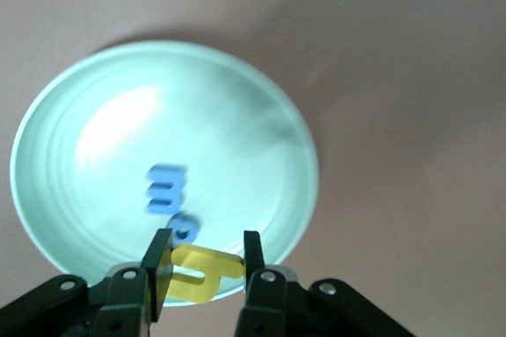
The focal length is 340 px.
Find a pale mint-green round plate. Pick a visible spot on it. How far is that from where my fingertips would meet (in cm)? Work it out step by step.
Where the fingertips would meet: pixel (207, 259), depth ≈ 16.4 cm
Pale mint-green round plate: pixel (139, 105), depth ≈ 22.3 cm
Forward = object depth - fingertip depth = 22.3 - 16.4 = 5.9 cm
Right of the fingertips ≈ -4.8 cm
Down from the fingertips ≈ -7.9 cm
Distance = √(forward² + right² + down²) = √(5.9² + (-4.8)² + (-7.9)²) = 11.0 cm
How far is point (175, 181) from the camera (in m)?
0.24
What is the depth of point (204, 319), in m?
0.31
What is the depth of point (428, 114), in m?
0.24
